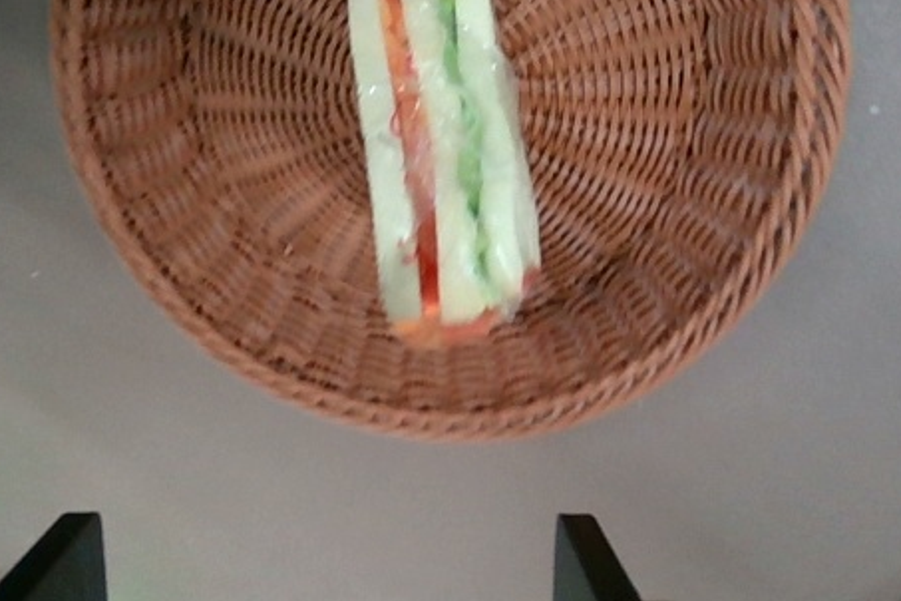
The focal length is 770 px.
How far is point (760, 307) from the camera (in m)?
0.348
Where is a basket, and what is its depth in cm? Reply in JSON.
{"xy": [187, 190], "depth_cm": 35.6}
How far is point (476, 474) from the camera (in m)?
0.421
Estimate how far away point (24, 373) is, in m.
0.451
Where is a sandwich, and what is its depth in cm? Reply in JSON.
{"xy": [436, 128], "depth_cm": 25.2}
